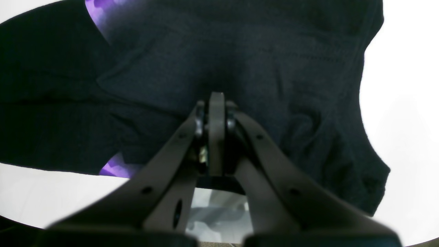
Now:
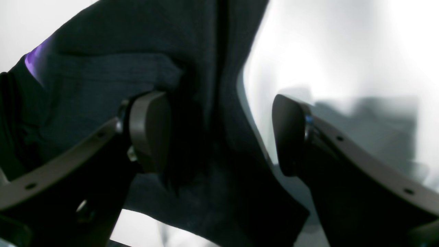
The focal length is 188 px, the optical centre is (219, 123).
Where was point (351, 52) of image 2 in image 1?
[371, 54]
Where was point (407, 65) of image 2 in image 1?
[397, 64]
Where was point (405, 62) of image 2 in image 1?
[396, 63]
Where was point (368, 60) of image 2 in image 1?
[379, 60]
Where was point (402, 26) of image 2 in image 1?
[395, 44]
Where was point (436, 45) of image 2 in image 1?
[409, 56]
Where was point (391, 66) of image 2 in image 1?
[390, 64]
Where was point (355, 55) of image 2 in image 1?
[373, 55]
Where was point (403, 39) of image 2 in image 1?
[395, 51]
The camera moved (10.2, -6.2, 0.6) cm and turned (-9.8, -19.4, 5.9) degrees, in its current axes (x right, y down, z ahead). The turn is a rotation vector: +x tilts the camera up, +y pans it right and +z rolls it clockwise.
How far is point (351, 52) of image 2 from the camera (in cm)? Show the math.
Same point in image 1: (371, 54)
Lens distortion: small
Without the rotation = (371, 54) rotated by (9.8, 19.4, -5.9) degrees = (542, -65)
Shift in x = 542 - 351 = 191 px
Pixels from centre = 542 - 219 = 323 px
Depth = (focal length × move right - pixels from centre × move ahead) / shift = (188 × 10.2 - 323 × 0.6) / 191 = (1917.6 - 193.8) / 191 = 1723.8 / 191 = 9.0 cm
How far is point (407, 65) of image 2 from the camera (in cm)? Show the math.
Same point in image 1: (397, 64)
Lens distortion: small
Without the rotation = (397, 64) rotated by (9.8, 19.4, -5.9) degrees = (610, -64)
Shift in x = 610 - 407 = 203 px
Pixels from centre = 610 - 219 = 391 px
Depth = (focal length × move right - pixels from centre × move ahead) / shift = (188 × 10.2 - 391 × 0.6) / 203 = (1917.6 - 234.6) / 203 = 1683 / 203 = 8.3 cm
